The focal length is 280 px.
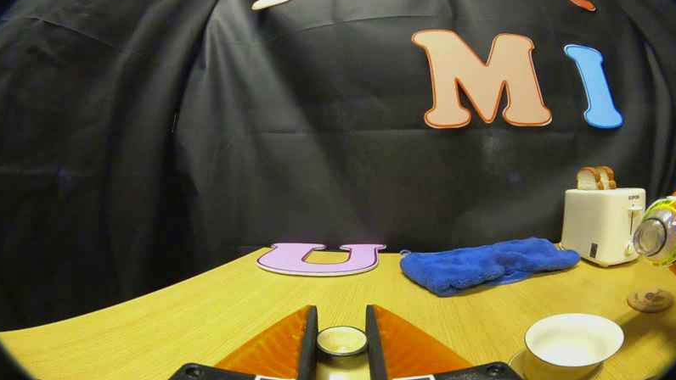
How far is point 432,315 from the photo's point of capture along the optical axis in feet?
1.06

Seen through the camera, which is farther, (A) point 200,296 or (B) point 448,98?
(B) point 448,98

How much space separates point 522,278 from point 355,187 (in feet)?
1.75

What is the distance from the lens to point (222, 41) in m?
0.84

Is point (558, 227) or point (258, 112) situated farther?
point (258, 112)

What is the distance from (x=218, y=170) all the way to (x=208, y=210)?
0.15 meters

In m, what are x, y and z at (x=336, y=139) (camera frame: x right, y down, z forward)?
(-0.004, -0.172, 0.801)

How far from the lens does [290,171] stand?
0.83 metres

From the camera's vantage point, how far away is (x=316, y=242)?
2.700 feet

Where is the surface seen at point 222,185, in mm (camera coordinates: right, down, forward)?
(-375, -16, 820)

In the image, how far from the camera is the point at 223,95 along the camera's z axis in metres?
0.83

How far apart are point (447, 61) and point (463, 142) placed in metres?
0.27

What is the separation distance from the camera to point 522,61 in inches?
23.52

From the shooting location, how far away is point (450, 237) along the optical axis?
2.397 ft

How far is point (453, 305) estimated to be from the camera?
348 mm

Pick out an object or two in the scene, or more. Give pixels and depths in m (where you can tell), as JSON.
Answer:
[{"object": "blue cloth", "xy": [487, 264], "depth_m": 0.400}, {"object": "pale teacup lid", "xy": [341, 378]}, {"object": "round coaster", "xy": [650, 299]}, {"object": "white toaster", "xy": [602, 226]}, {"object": "open white teacup", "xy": [571, 343]}, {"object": "wooden table", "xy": [207, 310], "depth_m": 0.322}]

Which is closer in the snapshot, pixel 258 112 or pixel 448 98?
pixel 448 98

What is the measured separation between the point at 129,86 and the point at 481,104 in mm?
1074
